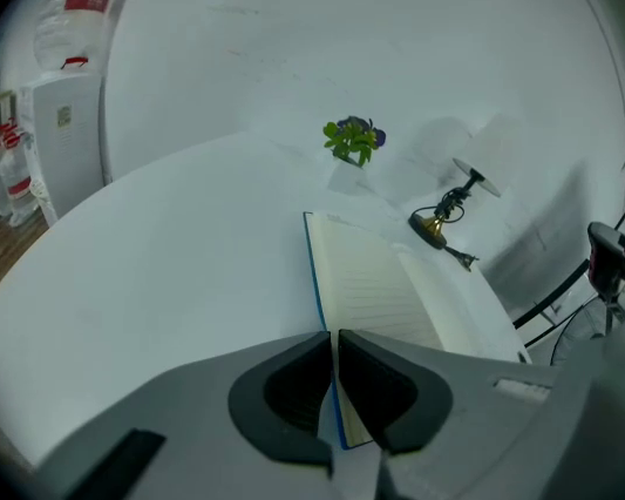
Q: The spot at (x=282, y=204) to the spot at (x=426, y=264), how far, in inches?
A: About 11.7 inches
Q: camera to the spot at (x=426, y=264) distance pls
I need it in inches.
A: About 12.4 inches
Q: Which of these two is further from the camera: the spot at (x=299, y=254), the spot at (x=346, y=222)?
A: The spot at (x=346, y=222)
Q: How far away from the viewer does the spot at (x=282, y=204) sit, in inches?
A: About 9.7 inches
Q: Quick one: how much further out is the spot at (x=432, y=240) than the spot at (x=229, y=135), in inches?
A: About 2.1 inches
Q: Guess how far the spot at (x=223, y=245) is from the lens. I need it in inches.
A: About 6.3 inches
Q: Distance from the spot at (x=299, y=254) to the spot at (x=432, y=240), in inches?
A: About 14.9 inches
